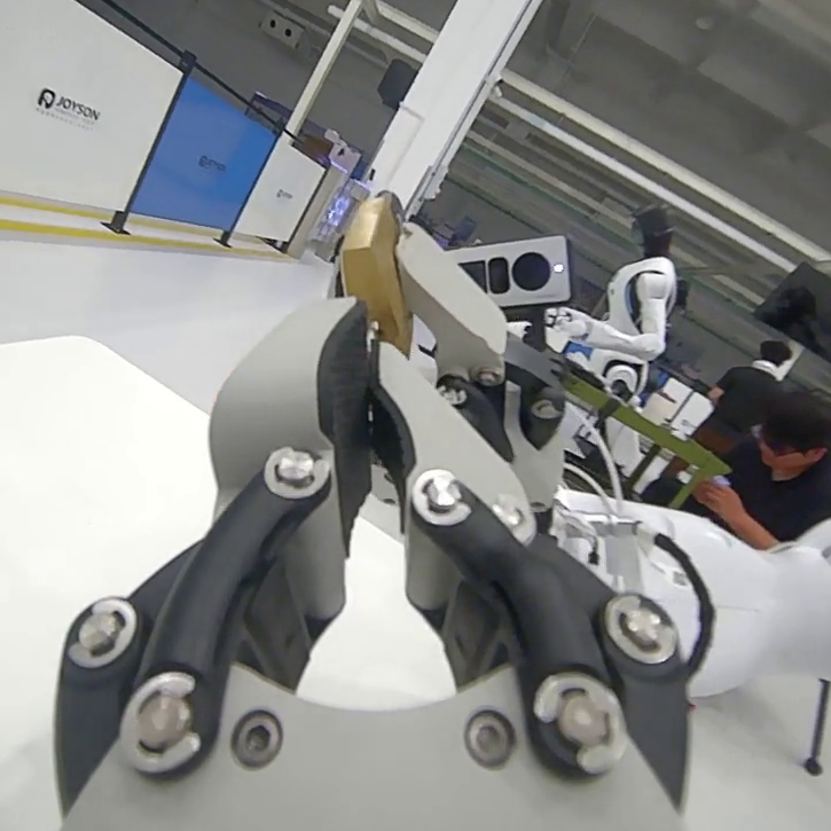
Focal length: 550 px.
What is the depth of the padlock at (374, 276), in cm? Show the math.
Actual size: about 1.6 cm
Edge pixels: (336, 281), (399, 274)
Apparent size = sqrt((399 - 336)^2 + (281 - 274)^2) = 63 px
Distance = focal length * actual size / apparent size = 550 * 1.6 / 63 = 14.0 cm
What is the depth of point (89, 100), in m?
2.719
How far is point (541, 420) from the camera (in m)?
0.178
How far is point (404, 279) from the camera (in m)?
0.145
